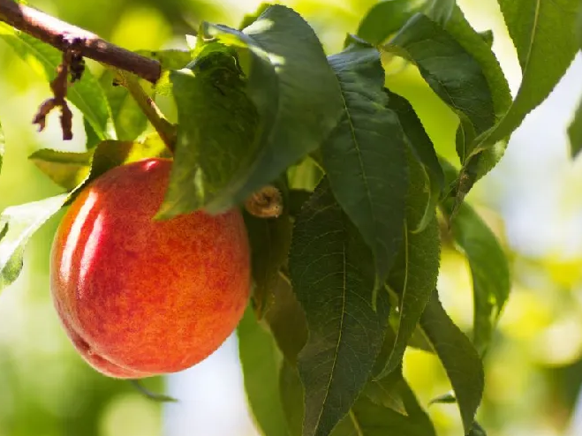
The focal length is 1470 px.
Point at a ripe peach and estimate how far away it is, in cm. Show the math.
Location: (146, 275)
Endpoints: (94, 180), (195, 362)
Span in the image = √((195 - 94)² + (362 - 180)²) = 208 px
Actual span ≈ 6.9 cm
Distance from the camera = focal length × actual span / span in the image = 1470 × 6.9 / 208 = 48.8 cm
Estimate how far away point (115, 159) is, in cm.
51.9
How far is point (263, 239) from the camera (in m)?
0.51
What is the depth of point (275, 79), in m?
0.41
